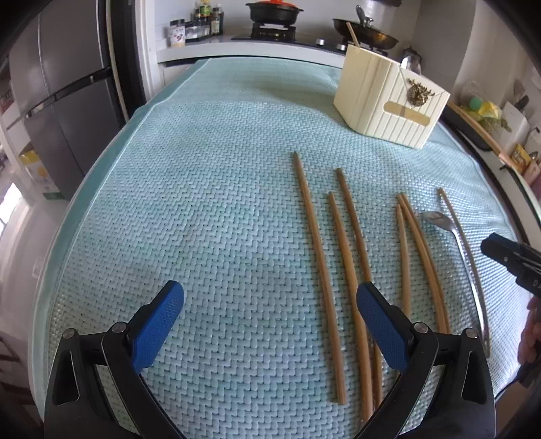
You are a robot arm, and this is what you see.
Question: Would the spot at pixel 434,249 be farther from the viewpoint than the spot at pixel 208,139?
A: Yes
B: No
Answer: B

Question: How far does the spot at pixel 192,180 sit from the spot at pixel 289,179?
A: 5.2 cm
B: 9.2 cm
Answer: B

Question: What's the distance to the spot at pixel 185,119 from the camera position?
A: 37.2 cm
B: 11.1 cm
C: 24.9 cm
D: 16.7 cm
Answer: C

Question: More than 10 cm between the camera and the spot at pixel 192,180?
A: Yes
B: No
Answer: A

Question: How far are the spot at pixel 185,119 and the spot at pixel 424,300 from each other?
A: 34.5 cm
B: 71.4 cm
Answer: A

